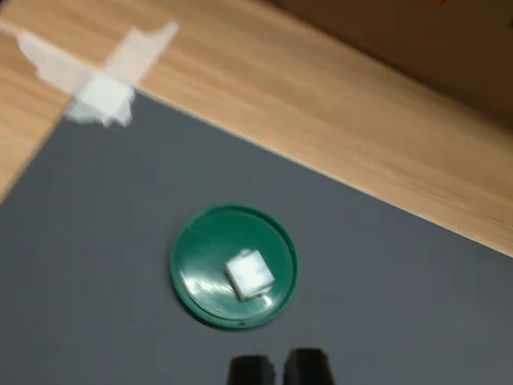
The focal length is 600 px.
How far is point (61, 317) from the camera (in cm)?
38.1
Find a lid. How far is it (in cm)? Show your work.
Position in the image: (199, 263)
Edges: (188, 222), (278, 312)
Span in pixels = √((278 - 188)² + (312 - 222)²) = 127 px
Actual span ≈ 8.8 cm
Depth = focal length × actual span / span in pixels = 600 × 8.8 / 127 = 41.6 cm
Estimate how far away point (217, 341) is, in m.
0.390
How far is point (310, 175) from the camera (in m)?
0.469
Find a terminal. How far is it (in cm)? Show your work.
Position in the image: (250, 273)
Edges: (237, 254), (260, 294)
Span in pixels = √((260 - 237)² + (294 - 254)²) = 46 px
Actual span ≈ 3.2 cm
Depth = focal length × actual span / span in pixels = 600 × 3.2 / 46 = 41.7 cm
